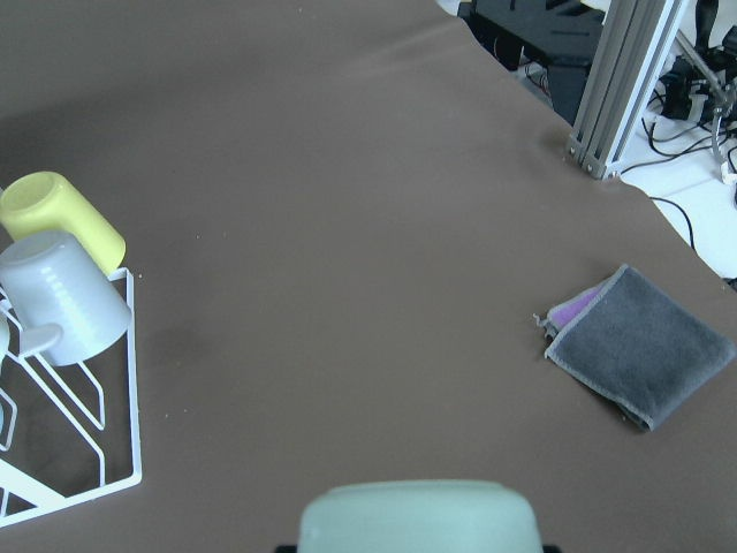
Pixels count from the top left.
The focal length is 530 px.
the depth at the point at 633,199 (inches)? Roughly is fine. 23 in
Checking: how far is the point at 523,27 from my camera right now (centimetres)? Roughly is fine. 80 cm
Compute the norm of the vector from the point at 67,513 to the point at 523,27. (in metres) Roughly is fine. 0.83 m
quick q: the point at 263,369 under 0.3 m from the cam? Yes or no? no
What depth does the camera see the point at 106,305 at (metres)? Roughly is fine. 0.41 m
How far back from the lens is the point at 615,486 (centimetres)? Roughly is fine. 41 cm
